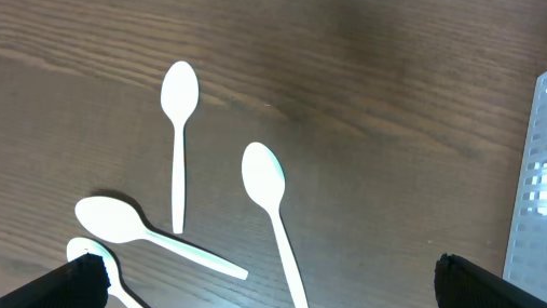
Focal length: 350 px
depth of the point at (397,49) 34.4 cm
Could you check if the point at (234,251) is closer to the camera than 75 cm? Reply YES or NO. YES
What depth would a depth sensor at the camera report for the point at (354,305)? 31.0 cm
Camera-to-point at (131,77) range? 35.2 cm
How far does the point at (177,150) lie from the point of view of this shot? 33.8 cm
Could you work out the distance between the point at (234,251) and the point at (354,305)? 11.6 cm
How far off is the point at (151,157) from the point at (131,77)? 8.6 cm
Next, the distance between the point at (397,49) and the point at (177,150). 23.7 cm
